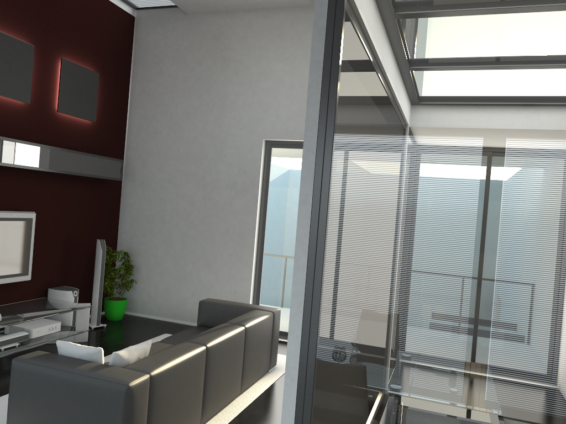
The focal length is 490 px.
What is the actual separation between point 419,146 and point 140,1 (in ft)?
21.8

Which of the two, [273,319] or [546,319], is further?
[273,319]

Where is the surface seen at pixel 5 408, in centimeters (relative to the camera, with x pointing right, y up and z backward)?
(-220, -156, -389)

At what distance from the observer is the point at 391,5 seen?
5.56 feet

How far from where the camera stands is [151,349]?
4.47 metres

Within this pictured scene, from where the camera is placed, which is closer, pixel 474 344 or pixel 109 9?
pixel 474 344

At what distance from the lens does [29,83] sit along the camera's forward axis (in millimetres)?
5664

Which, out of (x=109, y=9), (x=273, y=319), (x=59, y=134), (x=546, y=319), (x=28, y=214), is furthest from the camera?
(x=109, y=9)

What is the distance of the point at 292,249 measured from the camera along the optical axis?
21.9ft

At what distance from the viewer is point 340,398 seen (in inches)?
67.8

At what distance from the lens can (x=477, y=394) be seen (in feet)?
5.17

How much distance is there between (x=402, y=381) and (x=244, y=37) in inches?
240

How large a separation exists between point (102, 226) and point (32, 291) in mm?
1420

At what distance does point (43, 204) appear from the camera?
6067mm

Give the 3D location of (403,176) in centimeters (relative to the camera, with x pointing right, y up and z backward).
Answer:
(41, 12, -167)

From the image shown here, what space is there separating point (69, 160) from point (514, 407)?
573 cm

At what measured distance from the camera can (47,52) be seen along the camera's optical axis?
5.94 meters

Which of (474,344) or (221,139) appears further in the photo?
(221,139)

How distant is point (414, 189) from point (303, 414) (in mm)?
889

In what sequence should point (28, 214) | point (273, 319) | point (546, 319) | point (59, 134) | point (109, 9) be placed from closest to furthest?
point (546, 319) < point (273, 319) < point (28, 214) < point (59, 134) < point (109, 9)

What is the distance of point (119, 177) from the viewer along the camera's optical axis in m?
6.94

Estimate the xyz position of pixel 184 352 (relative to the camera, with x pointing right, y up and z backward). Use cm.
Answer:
(-71, -102, -355)

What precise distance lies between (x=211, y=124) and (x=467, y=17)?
18.5 ft
